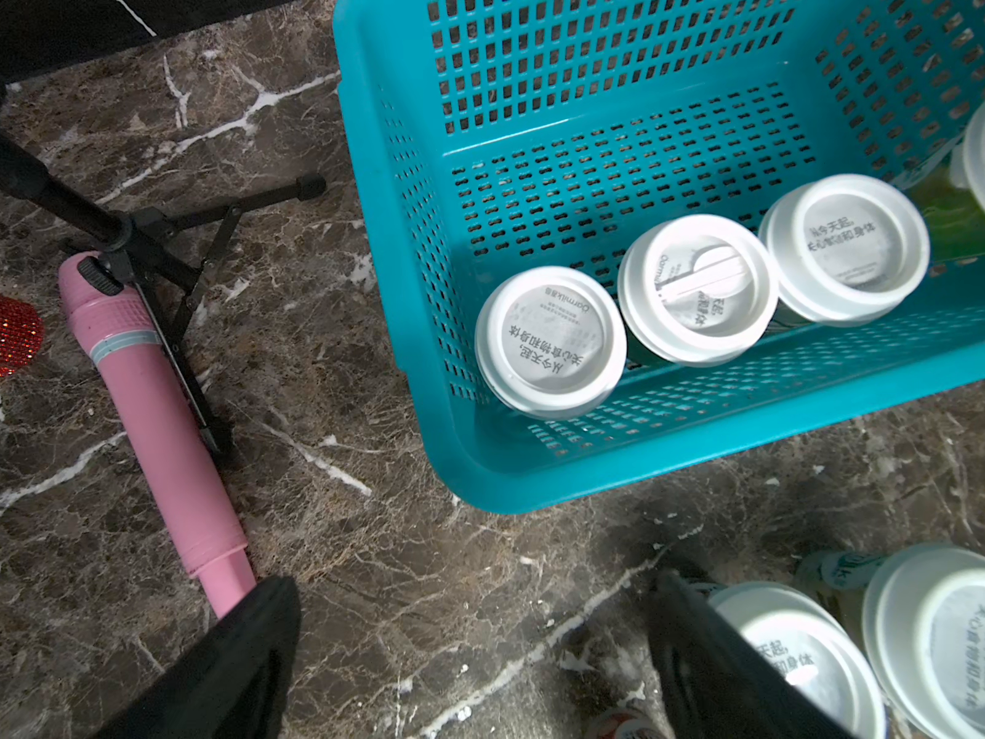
In the left-right direction, the pink slim bottle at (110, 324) is displaced from the claw by 21.5 cm to the left.
To be level with the basket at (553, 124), the gripper must still advance 28.6 cm.
The separation between the fingertips and the yogurt cup at (550, 334) measures 13.1 cm.
Lining up the fingers on the basket means moving them 6.1 cm to the right and 9.4 cm up.
